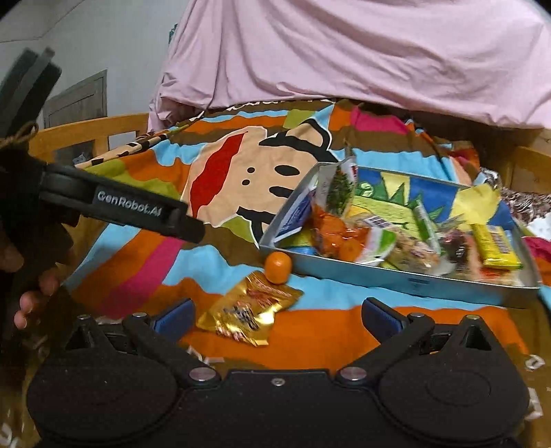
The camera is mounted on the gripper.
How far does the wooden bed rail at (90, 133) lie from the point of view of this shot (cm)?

49 cm.

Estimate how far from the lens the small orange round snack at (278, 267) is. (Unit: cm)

26 cm.

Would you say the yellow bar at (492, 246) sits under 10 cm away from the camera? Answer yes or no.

No.

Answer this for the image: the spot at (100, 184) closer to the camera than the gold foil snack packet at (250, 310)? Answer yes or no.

Yes.

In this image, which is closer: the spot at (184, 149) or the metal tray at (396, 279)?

The metal tray at (396, 279).

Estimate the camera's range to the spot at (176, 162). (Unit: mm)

475 mm.

